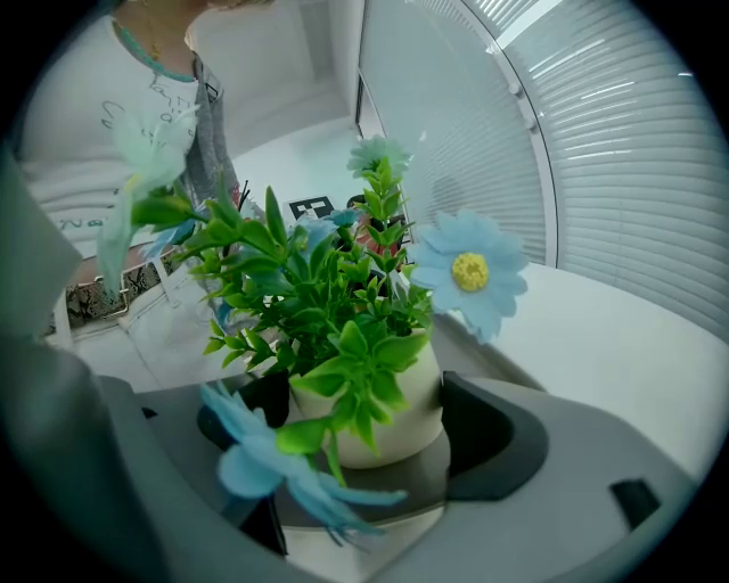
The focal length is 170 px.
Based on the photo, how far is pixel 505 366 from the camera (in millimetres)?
129

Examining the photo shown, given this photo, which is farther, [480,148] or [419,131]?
[419,131]

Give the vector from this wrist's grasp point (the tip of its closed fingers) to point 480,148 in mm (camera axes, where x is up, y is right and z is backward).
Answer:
(528, 397, -314)

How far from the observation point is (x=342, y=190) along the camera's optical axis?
202.0 centimetres

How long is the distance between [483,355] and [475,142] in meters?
0.687

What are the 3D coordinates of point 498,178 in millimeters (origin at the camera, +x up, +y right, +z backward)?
(355, 427, -413)

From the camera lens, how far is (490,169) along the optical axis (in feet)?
1.396

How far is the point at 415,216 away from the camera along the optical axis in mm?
1173

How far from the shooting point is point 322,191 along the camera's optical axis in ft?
6.582

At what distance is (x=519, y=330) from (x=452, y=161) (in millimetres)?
739

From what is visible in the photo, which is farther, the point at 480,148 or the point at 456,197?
the point at 456,197

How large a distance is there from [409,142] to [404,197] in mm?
432

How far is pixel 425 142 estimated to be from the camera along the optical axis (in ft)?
2.265

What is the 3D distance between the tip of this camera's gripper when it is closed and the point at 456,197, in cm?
83.3

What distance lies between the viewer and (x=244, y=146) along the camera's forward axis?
1693 mm

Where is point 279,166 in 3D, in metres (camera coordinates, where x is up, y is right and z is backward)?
(1.607, -1.115, -1.858)

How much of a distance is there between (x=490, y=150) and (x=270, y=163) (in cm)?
250.9

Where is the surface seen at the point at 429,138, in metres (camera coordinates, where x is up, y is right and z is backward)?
(0.720, 0.312, -0.640)

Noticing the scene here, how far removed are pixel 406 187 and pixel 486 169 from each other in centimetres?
77.8

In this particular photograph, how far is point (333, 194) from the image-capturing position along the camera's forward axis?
202.3 cm

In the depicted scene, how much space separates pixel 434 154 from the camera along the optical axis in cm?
67.0

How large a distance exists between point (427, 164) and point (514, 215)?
570 mm
